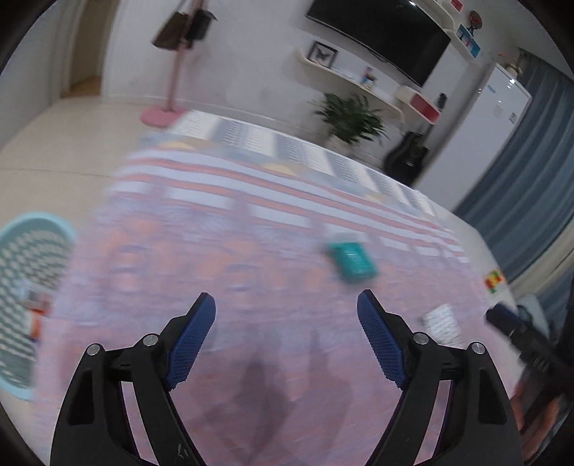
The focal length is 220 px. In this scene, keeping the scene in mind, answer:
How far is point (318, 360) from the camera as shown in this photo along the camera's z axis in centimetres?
16.2

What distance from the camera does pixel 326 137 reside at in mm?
1649

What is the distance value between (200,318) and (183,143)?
28.6 centimetres

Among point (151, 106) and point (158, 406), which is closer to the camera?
point (158, 406)

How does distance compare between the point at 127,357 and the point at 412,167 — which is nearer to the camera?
the point at 127,357

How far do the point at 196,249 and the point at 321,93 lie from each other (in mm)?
1645

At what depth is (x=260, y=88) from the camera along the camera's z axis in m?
1.30

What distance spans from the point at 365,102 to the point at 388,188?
4.130 feet

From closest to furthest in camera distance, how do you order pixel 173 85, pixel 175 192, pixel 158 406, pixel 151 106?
pixel 158 406 < pixel 175 192 < pixel 173 85 < pixel 151 106

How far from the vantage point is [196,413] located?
101 millimetres

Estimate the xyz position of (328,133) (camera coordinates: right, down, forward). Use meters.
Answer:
(0.329, -0.833, 1.624)

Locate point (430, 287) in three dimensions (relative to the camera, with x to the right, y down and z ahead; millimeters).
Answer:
(231, 81, 297)

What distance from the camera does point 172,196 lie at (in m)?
0.21

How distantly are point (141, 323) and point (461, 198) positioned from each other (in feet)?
7.68

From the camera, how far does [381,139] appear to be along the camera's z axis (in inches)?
67.84

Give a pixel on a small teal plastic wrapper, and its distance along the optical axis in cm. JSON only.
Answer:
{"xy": [352, 260], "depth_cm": 23.2}

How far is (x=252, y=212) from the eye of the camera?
246 mm

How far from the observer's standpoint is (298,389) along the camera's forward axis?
140 mm

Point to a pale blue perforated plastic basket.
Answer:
[25, 287]

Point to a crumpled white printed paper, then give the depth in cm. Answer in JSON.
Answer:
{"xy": [442, 323], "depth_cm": 23.7}
